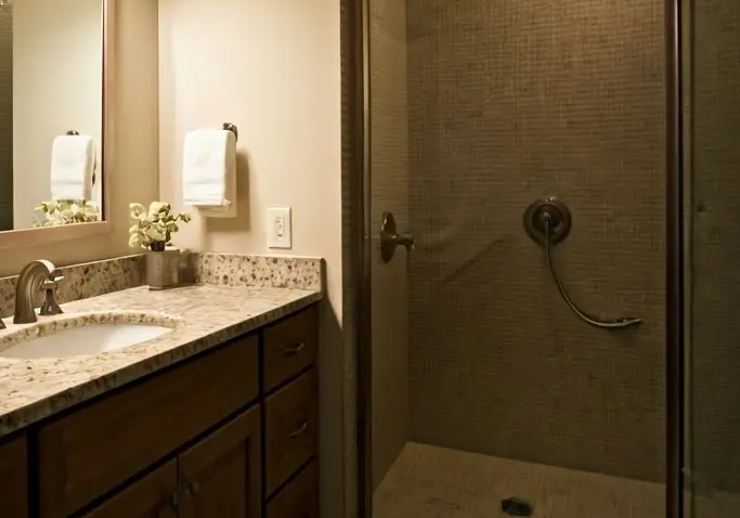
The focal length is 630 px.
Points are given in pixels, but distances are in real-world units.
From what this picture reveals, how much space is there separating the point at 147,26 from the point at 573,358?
6.41ft

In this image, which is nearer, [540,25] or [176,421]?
[176,421]

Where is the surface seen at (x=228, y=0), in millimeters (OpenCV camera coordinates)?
(-469, -855, 1931)

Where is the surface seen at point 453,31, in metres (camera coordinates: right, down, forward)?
(0.31, -0.87, 2.36)

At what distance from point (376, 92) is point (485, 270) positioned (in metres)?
0.84

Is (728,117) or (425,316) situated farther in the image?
(425,316)

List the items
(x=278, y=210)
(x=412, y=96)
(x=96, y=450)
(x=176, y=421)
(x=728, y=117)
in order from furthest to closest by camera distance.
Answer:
(x=412, y=96), (x=278, y=210), (x=728, y=117), (x=176, y=421), (x=96, y=450)

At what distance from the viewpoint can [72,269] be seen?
1719mm

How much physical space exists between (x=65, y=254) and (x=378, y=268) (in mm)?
995

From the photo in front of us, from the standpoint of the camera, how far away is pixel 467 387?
2.60 metres

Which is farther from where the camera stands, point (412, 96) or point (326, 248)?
point (412, 96)

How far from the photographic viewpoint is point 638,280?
7.84 feet

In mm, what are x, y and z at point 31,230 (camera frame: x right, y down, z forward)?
(-921, -77, 1601)

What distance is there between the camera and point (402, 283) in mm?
2426

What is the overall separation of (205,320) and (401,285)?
103cm

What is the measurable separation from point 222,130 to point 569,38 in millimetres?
1301

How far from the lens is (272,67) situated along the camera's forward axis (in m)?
1.92

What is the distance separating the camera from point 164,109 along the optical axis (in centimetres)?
206

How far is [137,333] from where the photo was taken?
1609mm

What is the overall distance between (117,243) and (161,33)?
0.75 meters

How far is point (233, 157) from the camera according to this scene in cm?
193

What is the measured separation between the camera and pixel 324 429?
79.7 inches

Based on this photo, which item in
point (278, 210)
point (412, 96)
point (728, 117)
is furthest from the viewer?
point (412, 96)
